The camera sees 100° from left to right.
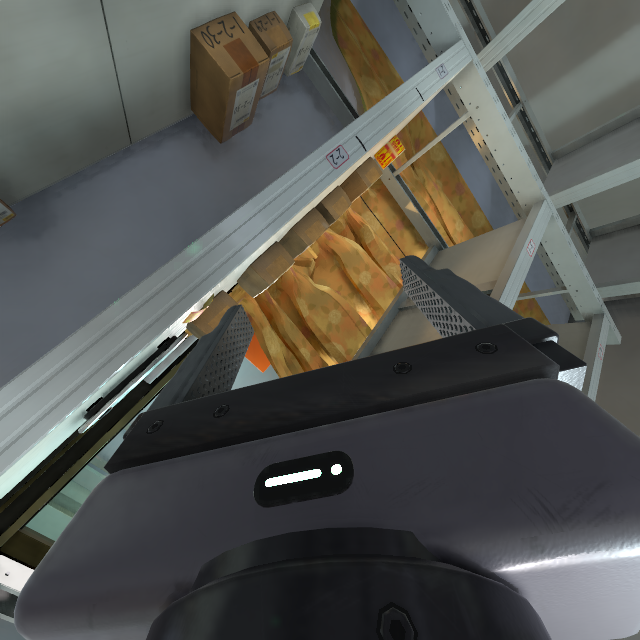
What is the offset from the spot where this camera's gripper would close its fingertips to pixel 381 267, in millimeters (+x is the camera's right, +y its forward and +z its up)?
(260, 942, 208)

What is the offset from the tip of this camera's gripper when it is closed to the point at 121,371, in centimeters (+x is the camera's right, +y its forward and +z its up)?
(-21.7, 10.2, -7.2)

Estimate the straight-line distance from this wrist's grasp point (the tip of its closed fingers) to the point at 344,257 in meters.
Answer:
0.865

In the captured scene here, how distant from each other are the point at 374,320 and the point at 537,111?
1.434m

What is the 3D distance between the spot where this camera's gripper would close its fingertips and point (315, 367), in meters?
0.734

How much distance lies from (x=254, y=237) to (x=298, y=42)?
78.5 centimetres

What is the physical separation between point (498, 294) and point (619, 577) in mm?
717

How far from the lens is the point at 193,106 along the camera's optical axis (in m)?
0.696

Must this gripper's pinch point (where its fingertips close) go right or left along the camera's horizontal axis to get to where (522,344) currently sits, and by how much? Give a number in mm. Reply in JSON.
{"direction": "right", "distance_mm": 46}

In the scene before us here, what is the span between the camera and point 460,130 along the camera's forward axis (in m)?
1.513

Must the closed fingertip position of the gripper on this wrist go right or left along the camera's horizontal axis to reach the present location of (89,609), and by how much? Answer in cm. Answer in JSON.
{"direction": "left", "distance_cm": 3.9}

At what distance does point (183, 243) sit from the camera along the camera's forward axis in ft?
2.468

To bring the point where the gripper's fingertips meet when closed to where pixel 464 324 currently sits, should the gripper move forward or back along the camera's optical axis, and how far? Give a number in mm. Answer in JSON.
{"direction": "back", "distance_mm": 87}

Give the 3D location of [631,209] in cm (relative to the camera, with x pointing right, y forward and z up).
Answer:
(168.9, 143.5, 59.9)

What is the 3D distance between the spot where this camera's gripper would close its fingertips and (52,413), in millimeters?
269

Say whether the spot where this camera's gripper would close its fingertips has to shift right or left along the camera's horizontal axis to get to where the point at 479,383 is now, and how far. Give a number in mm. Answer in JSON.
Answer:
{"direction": "right", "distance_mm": 32}

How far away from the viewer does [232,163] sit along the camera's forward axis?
847 mm

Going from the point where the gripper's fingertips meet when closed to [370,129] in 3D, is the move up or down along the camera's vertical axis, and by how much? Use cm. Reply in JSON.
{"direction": "up", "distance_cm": 32.7}

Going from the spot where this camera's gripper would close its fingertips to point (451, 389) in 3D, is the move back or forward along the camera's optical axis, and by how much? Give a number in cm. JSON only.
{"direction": "back", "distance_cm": 12.8}

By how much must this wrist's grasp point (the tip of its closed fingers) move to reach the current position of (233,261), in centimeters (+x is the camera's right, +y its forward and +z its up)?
(-11.0, 14.7, 5.8)
